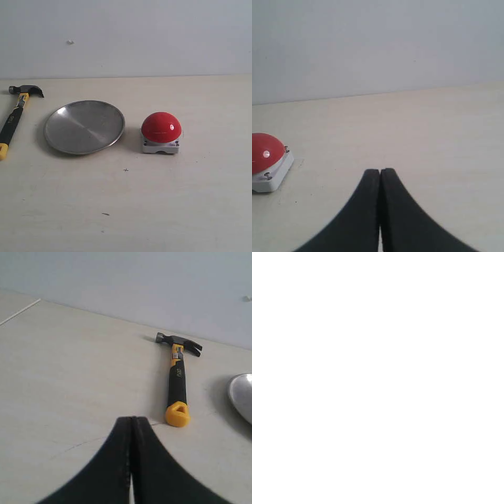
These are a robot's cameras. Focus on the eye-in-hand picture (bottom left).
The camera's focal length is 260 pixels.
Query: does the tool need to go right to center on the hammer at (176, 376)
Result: yes
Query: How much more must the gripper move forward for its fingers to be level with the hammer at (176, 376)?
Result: 32.7 cm
